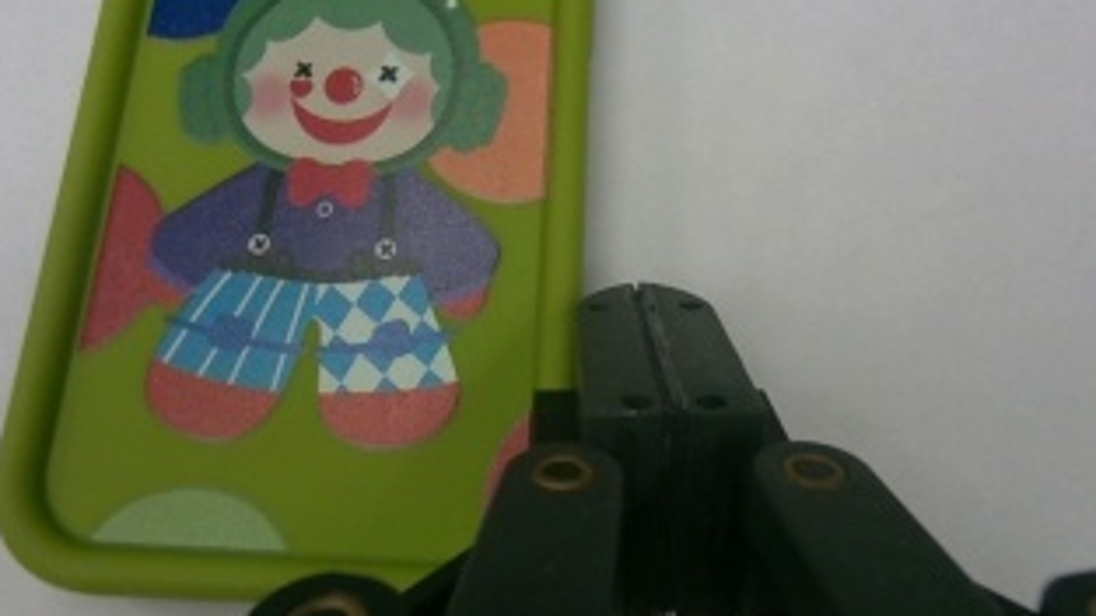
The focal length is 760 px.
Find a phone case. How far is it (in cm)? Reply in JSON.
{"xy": [302, 327], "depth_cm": 10.1}
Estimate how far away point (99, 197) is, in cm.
10.5
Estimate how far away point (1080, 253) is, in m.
0.125
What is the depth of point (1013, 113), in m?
0.131
